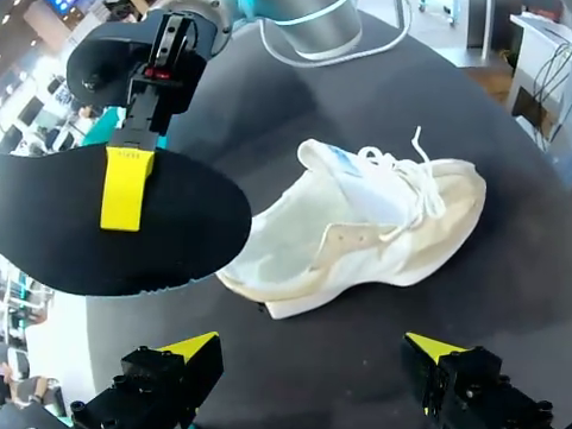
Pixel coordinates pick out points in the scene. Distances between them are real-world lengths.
How far would I have to move to get from pixel (x=378, y=146) to pixel (x=334, y=162) in a straight line?
About 219 millimetres apart.

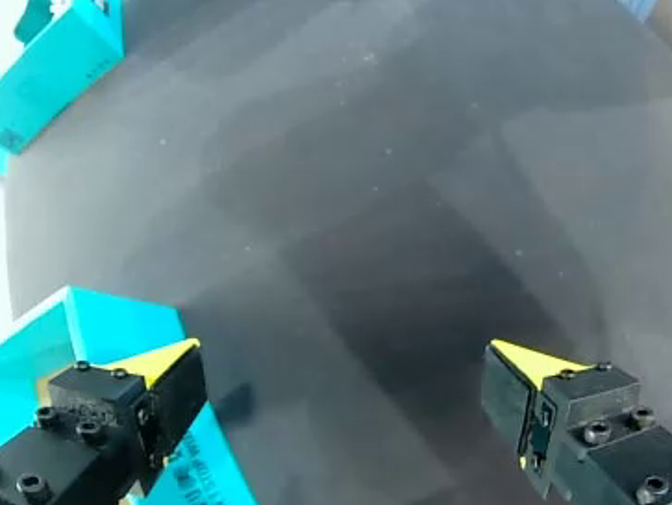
How far would I have to move to get from pixel (x=661, y=93) to pixel (x=287, y=137) in a straight line?
About 424 millimetres apart.

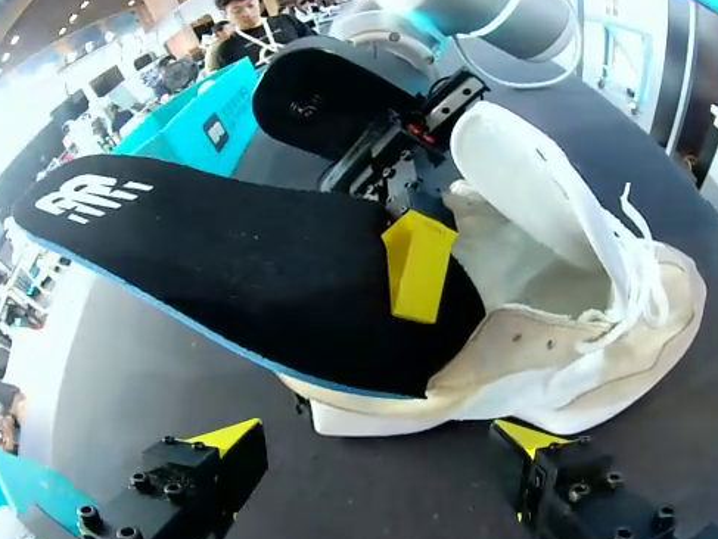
How far would I have to move to get from pixel (x=280, y=448) to pixel (x=634, y=410) in a straight line?
About 245 millimetres apart.

